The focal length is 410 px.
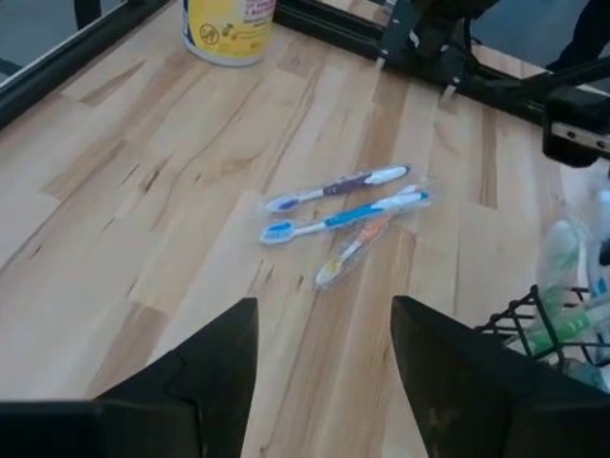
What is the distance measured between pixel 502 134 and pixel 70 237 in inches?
21.17

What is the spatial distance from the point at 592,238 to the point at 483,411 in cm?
20.4

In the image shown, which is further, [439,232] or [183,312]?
[439,232]

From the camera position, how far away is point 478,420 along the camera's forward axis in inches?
2.66

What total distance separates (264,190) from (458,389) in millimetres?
342

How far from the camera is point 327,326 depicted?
13.08 inches

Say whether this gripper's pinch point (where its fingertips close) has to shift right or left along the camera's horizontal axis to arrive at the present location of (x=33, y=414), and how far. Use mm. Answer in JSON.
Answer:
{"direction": "left", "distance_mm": 29}

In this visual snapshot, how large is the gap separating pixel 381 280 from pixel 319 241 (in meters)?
0.066

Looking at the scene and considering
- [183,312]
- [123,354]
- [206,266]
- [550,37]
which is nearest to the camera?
[123,354]

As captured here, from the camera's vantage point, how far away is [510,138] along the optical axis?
567 millimetres

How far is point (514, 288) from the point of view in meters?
0.405

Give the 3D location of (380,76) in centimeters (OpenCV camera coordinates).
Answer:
(10.5, -21.3, 58.0)

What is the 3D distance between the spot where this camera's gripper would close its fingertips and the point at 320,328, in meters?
0.228

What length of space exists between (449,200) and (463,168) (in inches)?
2.56

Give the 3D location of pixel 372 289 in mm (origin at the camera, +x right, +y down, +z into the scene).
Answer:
(59, 53, 364)

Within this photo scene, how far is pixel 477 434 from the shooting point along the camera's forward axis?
2.69 inches

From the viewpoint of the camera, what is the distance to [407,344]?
0.095m

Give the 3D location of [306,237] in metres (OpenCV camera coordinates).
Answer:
(0.001, 0.008, 0.381)

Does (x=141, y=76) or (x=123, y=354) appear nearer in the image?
(x=123, y=354)

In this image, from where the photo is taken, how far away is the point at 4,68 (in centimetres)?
160.6

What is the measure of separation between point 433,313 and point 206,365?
0.053m

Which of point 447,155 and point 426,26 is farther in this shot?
point 426,26

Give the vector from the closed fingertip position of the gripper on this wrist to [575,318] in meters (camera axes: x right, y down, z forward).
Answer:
(0.155, 0.033, 0.139)

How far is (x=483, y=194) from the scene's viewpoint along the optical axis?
0.481 metres

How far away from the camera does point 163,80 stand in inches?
18.31

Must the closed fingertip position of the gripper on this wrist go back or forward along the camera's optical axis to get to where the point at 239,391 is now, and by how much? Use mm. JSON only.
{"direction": "back", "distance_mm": 29}

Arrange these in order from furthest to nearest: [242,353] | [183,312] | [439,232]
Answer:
[439,232], [183,312], [242,353]
